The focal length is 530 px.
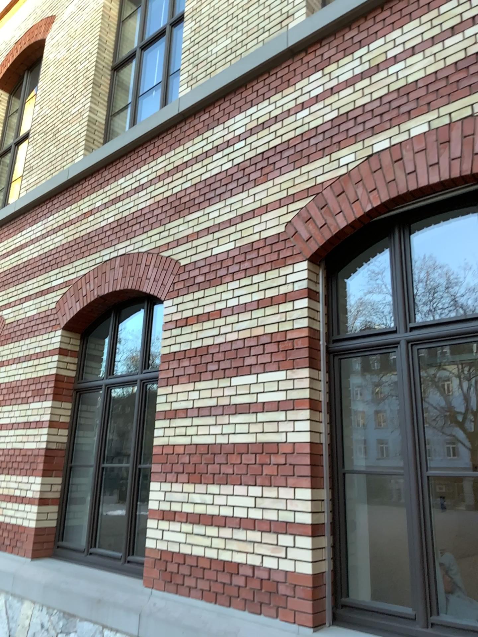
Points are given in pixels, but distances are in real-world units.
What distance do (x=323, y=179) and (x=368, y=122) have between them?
0.49 metres

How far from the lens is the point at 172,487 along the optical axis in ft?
13.5

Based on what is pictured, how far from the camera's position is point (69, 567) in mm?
4711

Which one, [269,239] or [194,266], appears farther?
[194,266]

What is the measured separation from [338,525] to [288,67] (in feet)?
11.8

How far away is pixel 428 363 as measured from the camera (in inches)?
179

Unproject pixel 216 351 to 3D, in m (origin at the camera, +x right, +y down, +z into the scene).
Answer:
(-0.17, 0.31, 4.12)

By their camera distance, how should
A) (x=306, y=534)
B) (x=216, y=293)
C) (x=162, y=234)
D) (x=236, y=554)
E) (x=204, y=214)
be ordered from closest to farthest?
1. (x=306, y=534)
2. (x=236, y=554)
3. (x=216, y=293)
4. (x=204, y=214)
5. (x=162, y=234)

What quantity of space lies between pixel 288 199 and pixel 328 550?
2.46 m

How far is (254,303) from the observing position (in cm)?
400

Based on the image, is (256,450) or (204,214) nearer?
(256,450)

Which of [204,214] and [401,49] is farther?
[204,214]

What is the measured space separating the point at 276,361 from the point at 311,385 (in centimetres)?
33

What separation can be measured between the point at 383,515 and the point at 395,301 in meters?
1.56

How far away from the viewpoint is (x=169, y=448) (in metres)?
4.24

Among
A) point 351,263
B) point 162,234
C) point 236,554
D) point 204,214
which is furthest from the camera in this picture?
point 162,234

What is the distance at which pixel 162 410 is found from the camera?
438 centimetres

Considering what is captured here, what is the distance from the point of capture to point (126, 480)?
15.7 feet

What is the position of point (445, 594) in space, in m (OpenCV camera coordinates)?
(1.57, 2.14, 3.99)

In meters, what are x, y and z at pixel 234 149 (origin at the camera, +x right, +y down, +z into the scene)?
(-0.03, -1.42, 4.61)

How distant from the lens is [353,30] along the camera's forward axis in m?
3.98

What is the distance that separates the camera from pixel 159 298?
4.73 m

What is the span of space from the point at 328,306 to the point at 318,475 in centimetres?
133
